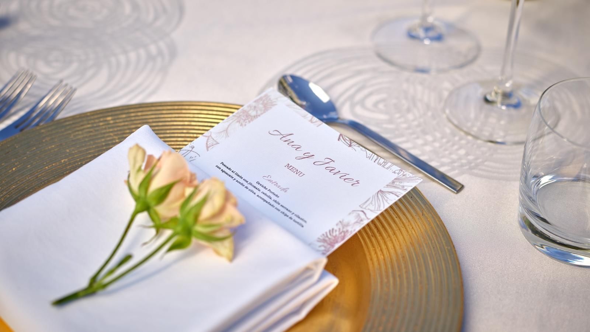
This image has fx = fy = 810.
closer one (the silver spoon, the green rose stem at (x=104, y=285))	The green rose stem
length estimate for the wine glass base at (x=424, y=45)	3.5 inches
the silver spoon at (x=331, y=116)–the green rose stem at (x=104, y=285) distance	9.0 inches
